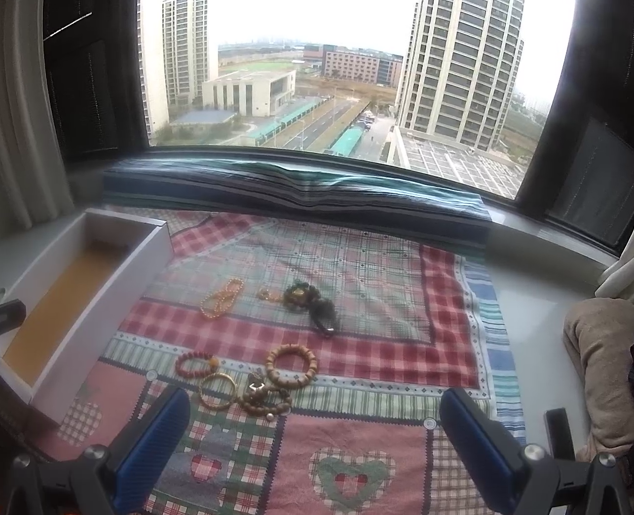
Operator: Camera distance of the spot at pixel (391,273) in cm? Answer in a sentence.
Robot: It's 69.1cm away.
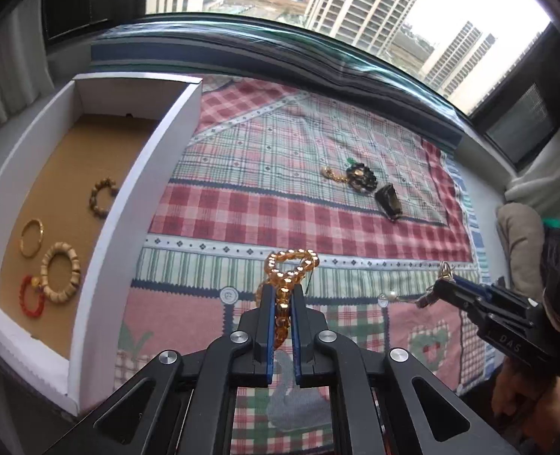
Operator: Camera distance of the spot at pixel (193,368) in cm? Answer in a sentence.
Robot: It's 6.5cm away.
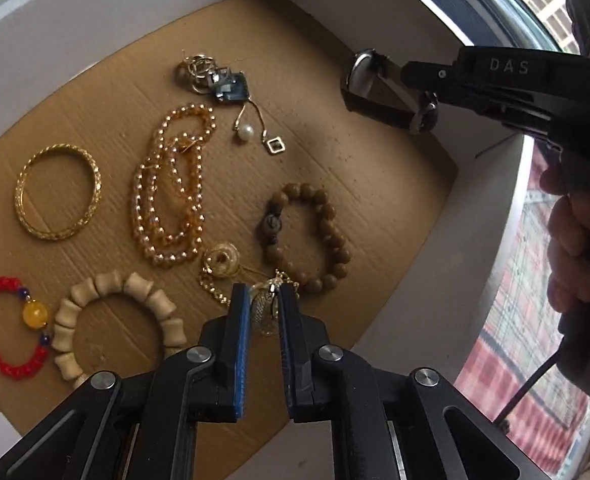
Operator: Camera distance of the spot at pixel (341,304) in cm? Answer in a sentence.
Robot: It's 21.5cm away.
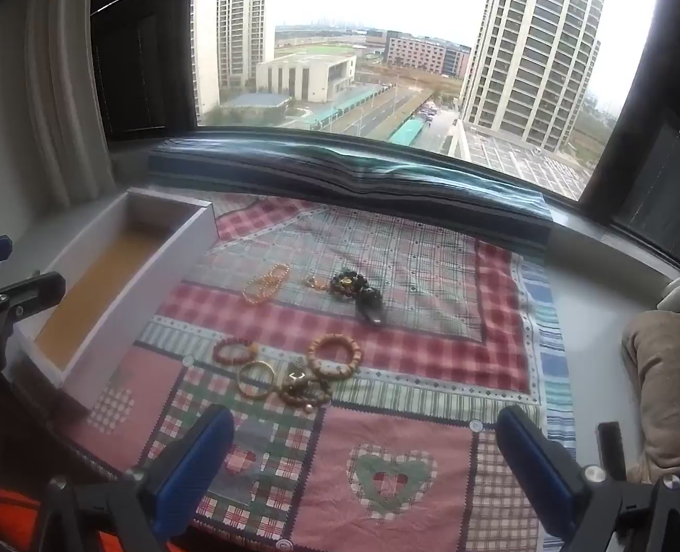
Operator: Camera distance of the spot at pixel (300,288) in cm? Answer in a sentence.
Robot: It's 61.1cm away.
